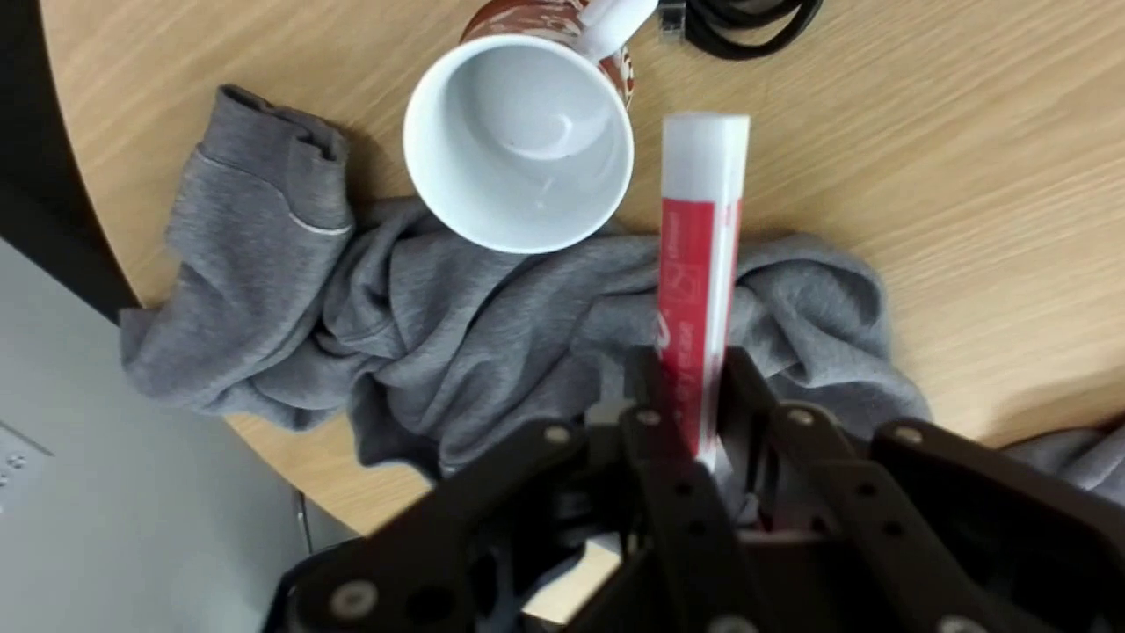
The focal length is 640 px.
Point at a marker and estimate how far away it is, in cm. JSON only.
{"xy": [689, 265], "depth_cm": 14.8}
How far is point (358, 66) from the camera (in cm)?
33.6
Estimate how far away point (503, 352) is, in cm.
34.5
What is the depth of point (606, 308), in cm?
33.8
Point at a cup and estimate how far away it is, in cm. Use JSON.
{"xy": [518, 150], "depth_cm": 34.2}
